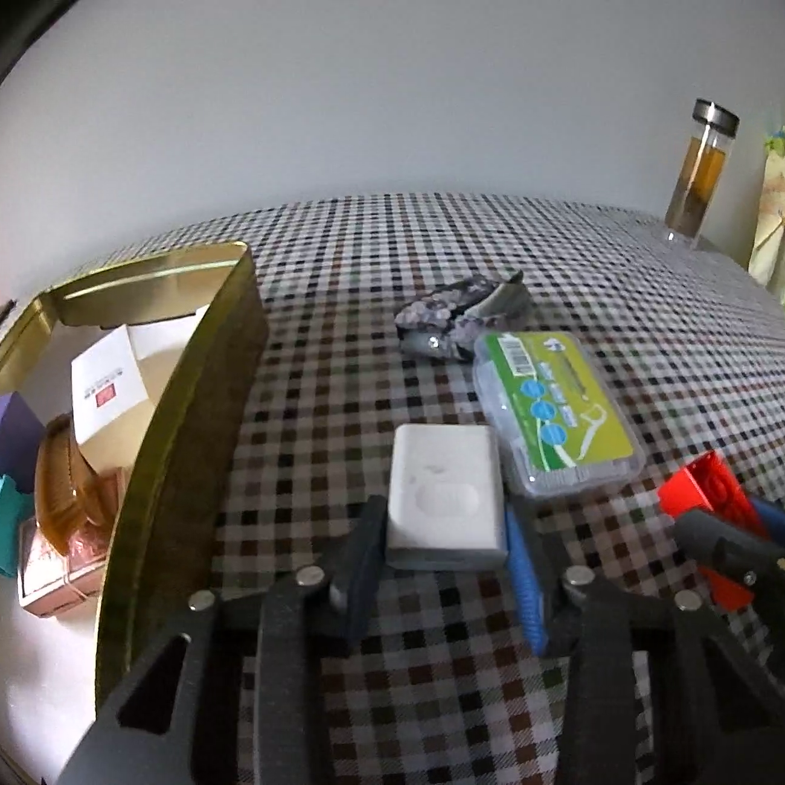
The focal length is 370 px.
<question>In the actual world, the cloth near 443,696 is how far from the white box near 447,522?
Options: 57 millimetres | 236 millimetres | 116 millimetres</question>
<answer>57 millimetres</answer>
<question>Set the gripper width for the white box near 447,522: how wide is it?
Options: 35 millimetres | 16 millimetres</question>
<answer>35 millimetres</answer>
